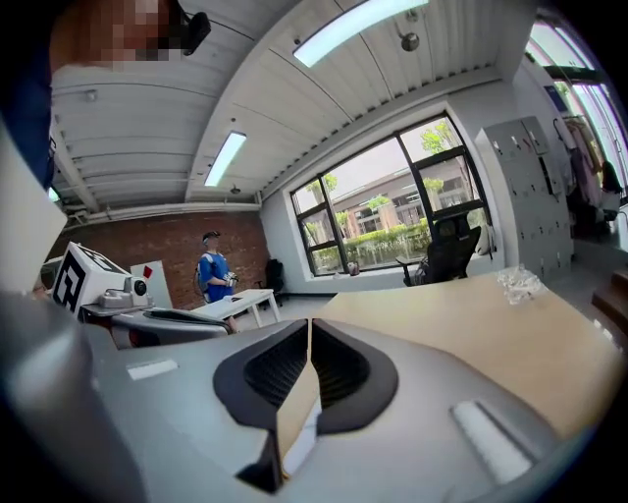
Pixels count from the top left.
The spot at (190,233) is further than the spot at (383,148) by how much?
a. 0.77 metres
b. 0.38 metres
-> b. 0.38 metres
What is the depth value of the spot at (292,180)?
a. 5.06 metres
b. 1.65 metres
c. 2.89 metres
d. 0.94 metres
-> c. 2.89 metres
Which has the lower depth value, the spot at (265,147) or the spot at (281,253)?
a. the spot at (281,253)
b. the spot at (265,147)
-> b. the spot at (265,147)
